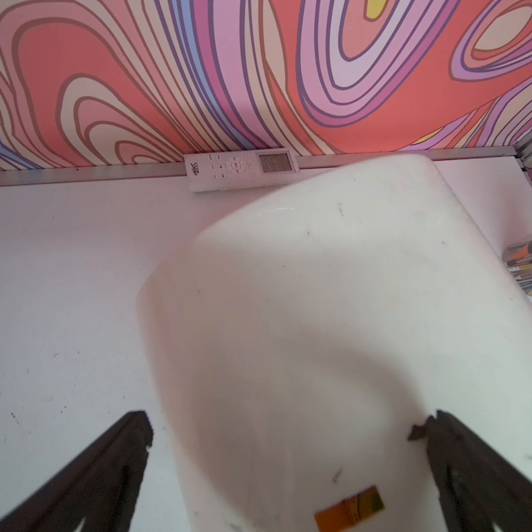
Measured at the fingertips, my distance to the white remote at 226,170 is 34.9 centimeters.
